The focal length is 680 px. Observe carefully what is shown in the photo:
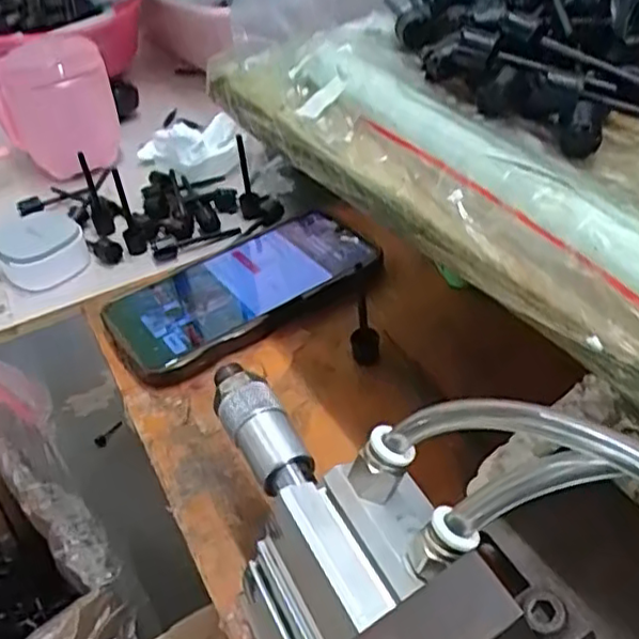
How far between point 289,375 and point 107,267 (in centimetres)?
17.3

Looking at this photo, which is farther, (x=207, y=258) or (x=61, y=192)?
(x=61, y=192)

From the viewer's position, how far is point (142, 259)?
0.469m

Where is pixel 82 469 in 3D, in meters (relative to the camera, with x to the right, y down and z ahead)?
(-0.431, 0.273, 1.242)

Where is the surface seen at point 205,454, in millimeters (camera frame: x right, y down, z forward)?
(-56, 67, 336)

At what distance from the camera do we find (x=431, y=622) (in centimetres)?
16.5

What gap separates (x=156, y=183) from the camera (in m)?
0.508

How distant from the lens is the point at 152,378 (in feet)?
1.219

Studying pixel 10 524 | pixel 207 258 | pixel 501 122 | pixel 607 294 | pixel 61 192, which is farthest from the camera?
pixel 10 524

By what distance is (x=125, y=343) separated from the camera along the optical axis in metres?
0.377

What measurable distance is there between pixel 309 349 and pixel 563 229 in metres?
0.200

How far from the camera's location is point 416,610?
0.551 feet

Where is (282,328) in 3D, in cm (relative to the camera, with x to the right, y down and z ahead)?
(-2.1, 0.5, 39.5)

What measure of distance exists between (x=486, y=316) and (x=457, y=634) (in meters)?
0.274

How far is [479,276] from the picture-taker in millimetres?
220

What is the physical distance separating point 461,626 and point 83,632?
475 millimetres

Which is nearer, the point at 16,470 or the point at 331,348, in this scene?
the point at 331,348

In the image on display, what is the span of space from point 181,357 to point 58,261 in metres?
0.133

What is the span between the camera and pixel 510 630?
16.0 cm

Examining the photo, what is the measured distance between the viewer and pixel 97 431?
1.303 meters

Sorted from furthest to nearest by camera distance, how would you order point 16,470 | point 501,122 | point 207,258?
point 16,470
point 207,258
point 501,122

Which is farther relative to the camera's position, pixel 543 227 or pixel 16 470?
pixel 16 470

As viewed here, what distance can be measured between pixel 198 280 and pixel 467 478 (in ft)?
0.699
